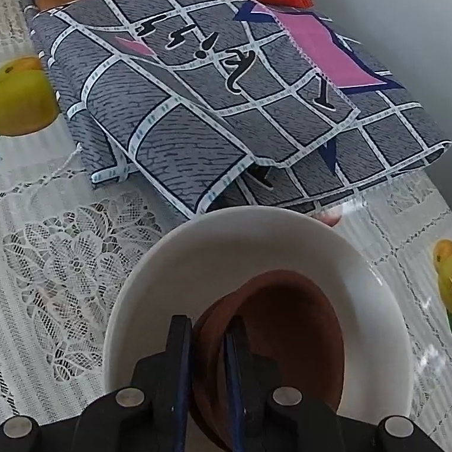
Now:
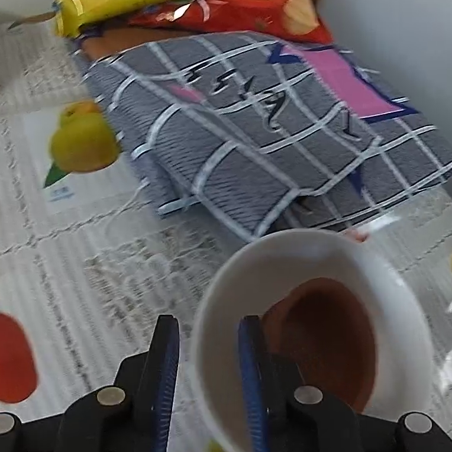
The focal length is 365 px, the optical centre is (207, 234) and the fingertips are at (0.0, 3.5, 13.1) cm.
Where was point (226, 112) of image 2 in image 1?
[179, 69]
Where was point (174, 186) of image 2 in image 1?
[111, 151]
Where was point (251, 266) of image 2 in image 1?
[192, 248]
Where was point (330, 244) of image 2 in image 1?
[294, 226]
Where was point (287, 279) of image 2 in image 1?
[240, 266]
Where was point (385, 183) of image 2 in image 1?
[362, 161]
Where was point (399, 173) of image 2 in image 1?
[378, 151]
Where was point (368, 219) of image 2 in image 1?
[340, 201]
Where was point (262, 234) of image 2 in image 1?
[206, 210]
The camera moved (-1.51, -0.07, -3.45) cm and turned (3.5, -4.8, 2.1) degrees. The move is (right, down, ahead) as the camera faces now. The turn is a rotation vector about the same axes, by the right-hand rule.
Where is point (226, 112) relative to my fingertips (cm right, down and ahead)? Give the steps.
In image 1: (179, 69)
Lens distortion: too large to triangulate
Estimated depth ≈ 24.2 cm
Right of the camera ≈ 1.3 cm
Down from the camera ≈ -8.5 cm
From the fingertips = (right, down, depth) - fingertips = (1.3, -8.5, 24.2) - (0.0, 3.5, 13.1) = (1.3, -12.0, 11.1) cm
If I closed now, would that point be between the fingertips? no
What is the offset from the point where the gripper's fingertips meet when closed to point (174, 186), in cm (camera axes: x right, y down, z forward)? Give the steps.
In image 1: (111, 151)
Lens distortion: too large to triangulate
Estimated depth ≈ 21.1 cm
Right of the camera = (x - centre x) * depth / focal length = (174 - 207) * 21.1 / 365 = -1.9 cm
Down from the camera = (y - centre y) * depth / focal length = (186 - 234) * 21.1 / 365 = -2.8 cm
From the fingertips = (right, down, depth) - fingertips = (-1.9, -2.8, 21.1) - (0.0, 3.5, 13.1) = (-1.9, -6.3, 8.0) cm
If I closed now, would that point be between the fingertips? no
